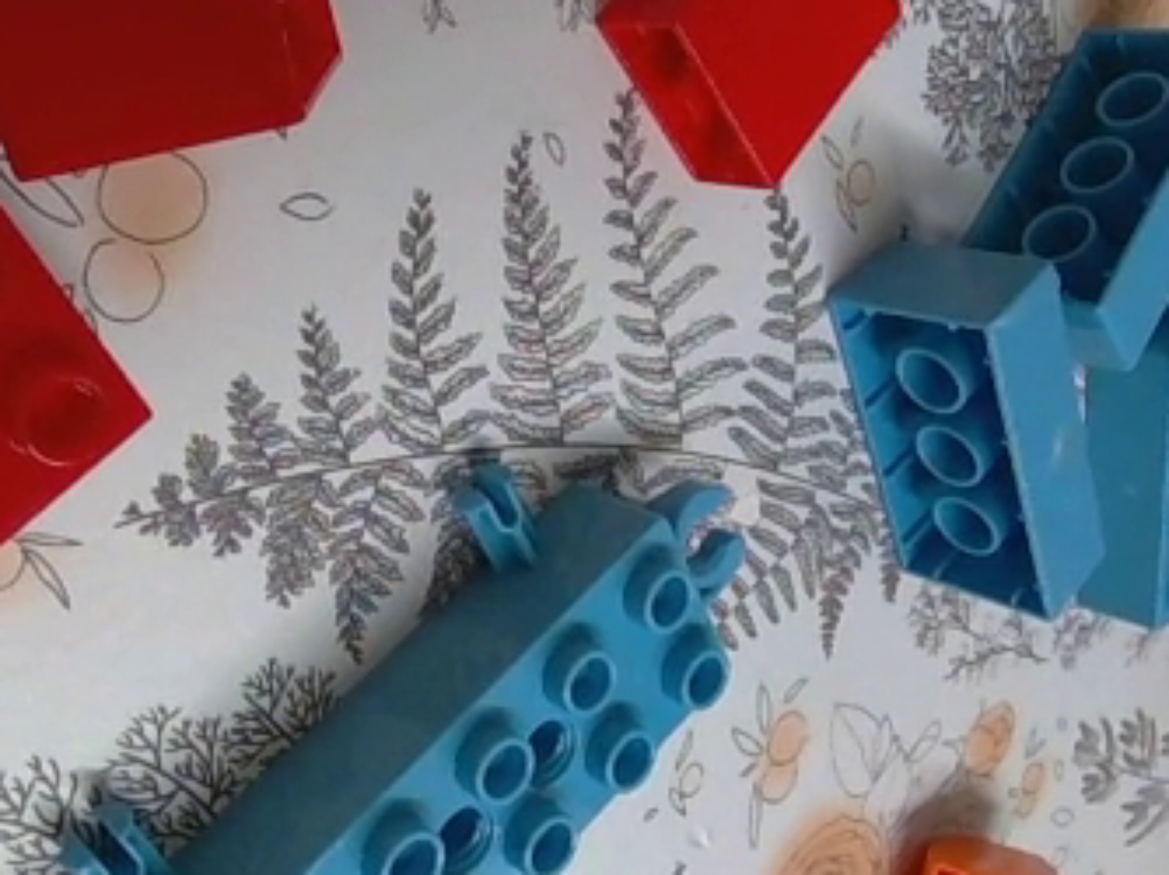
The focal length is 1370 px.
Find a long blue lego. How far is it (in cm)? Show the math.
Position in the image: (950, 334)
Edges: (873, 450), (1079, 406)
Size in pixels = √((1079 − 873)² + (450 − 406)²) = 211 px
Real size ≈ 3.7 cm
Depth = focal length × real size / size in pixels = 1370 × 3.7 / 211 = 24.0 cm
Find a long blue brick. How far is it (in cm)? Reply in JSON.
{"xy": [1121, 169], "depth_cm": 25.1}
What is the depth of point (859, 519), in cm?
24.8
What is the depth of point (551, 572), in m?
0.185
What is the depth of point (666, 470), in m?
0.213
